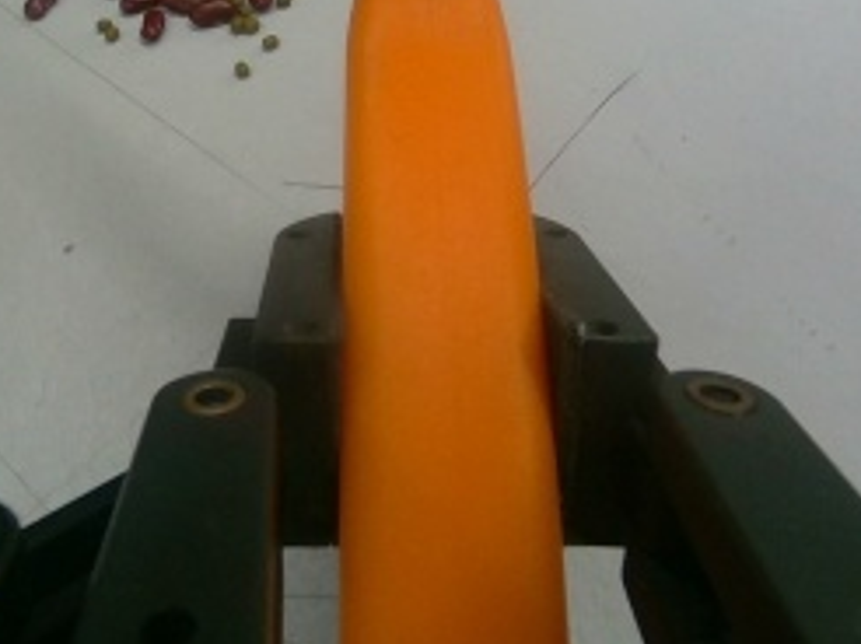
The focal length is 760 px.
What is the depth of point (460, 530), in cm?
7.3
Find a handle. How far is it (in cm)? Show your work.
Position in the image: (435, 131)
Edges: (344, 234), (533, 234)
Apparent size = 533 − 344 = 189 px
Real size ≈ 2.3 cm
Depth = focal length × real size / apparent size = 760 × 2.3 / 189 = 9.2 cm
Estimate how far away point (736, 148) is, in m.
0.223
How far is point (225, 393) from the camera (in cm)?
7.3
